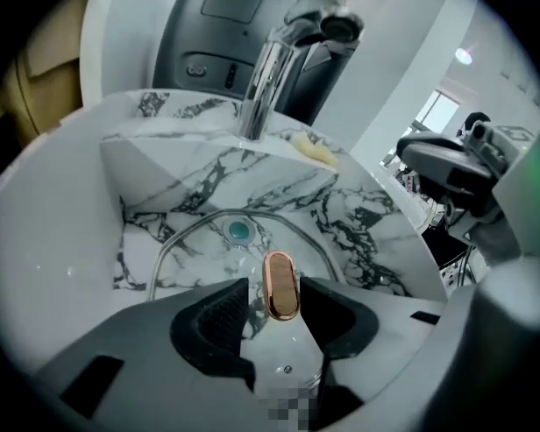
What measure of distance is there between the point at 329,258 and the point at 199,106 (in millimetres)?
375

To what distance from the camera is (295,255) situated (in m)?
0.246

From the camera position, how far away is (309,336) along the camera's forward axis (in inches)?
6.16

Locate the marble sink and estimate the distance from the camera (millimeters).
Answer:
[365,224], 217 millimeters

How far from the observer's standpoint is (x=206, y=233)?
21.1 cm

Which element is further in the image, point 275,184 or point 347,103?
point 347,103

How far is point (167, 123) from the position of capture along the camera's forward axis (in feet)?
0.449

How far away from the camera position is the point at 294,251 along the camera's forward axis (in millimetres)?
251

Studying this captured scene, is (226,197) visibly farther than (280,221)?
No

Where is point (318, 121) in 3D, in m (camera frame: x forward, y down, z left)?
(0.455, -0.389, -0.198)

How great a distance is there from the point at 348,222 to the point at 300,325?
0.696ft

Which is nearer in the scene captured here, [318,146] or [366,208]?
[366,208]

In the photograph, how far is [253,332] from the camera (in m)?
0.142

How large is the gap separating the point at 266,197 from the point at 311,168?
101 mm

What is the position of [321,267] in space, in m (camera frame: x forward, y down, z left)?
(0.248, 0.106, -0.104)

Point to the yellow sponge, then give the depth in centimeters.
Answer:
(313, 151), 24.3 centimeters

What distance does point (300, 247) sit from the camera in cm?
26.3

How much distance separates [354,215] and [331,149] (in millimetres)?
161

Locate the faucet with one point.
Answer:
(273, 81)

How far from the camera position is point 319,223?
321 millimetres
